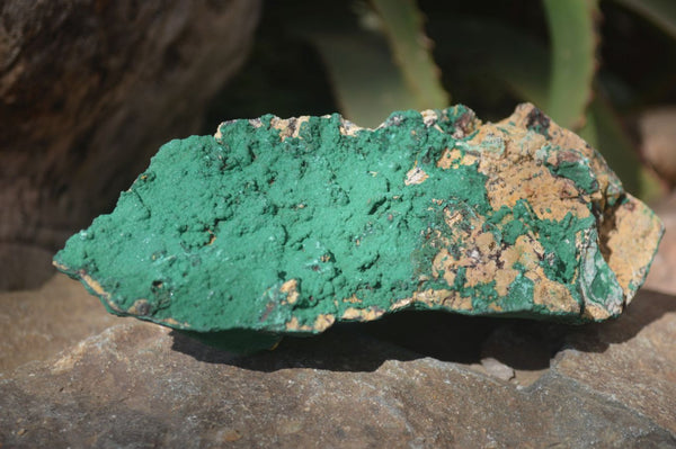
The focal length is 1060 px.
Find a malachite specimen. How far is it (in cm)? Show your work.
Pixel: (365, 226)
Edge pixels: (54, 258), (649, 213)
Span in pixels = sqrt((649 - 54)^2 + (258 - 213)^2) = 597 px
Actual span: about 11.0 cm
Depth = focal length * actual span / span in pixels = 1060 * 11.0 / 597 = 19.5 cm
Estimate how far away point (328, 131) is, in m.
0.20
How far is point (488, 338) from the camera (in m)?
0.21
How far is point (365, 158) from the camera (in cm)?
20.2
